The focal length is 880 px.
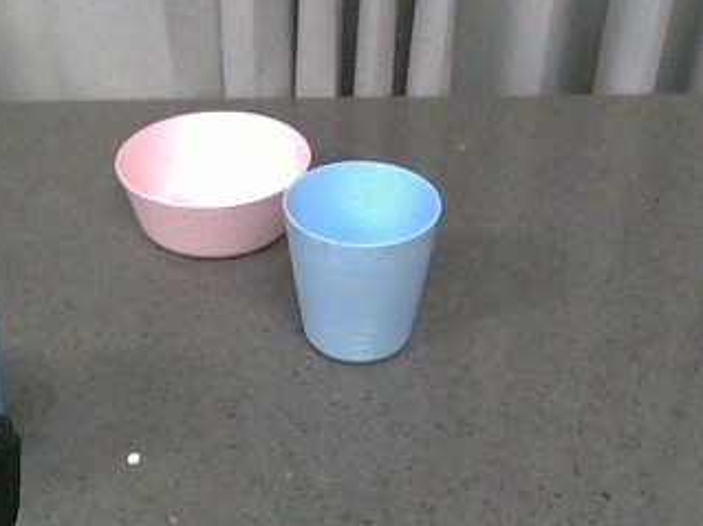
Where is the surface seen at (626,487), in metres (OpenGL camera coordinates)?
(0.120, -0.098, -0.391)

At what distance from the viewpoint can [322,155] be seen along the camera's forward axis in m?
0.639

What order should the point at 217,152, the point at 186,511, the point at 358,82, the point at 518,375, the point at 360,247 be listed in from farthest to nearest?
1. the point at 358,82
2. the point at 217,152
3. the point at 518,375
4. the point at 360,247
5. the point at 186,511

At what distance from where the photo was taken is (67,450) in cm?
39.7

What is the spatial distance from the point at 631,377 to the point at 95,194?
1.169 ft

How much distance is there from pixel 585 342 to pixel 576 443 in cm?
7.6

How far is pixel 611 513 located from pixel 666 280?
186 mm

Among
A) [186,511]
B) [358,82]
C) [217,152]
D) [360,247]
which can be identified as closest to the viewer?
[186,511]

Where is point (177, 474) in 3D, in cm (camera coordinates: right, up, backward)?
(-7.7, -9.3, -38.7)

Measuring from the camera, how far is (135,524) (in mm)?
364

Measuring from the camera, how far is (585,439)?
413mm

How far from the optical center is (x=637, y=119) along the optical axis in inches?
27.68

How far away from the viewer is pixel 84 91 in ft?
2.338

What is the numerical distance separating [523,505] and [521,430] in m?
0.044

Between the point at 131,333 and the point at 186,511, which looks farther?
the point at 131,333

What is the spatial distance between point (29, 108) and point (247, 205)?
0.979ft

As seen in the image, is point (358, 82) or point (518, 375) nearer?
point (518, 375)

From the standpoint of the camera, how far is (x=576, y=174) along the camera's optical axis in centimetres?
62.4

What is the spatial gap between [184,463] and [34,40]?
44.0cm

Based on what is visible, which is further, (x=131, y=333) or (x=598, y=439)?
(x=131, y=333)

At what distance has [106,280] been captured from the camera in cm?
50.4

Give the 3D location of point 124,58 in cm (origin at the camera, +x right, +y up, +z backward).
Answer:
(-18.2, 16.4, -69.0)

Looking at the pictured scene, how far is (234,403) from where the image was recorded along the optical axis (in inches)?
16.72
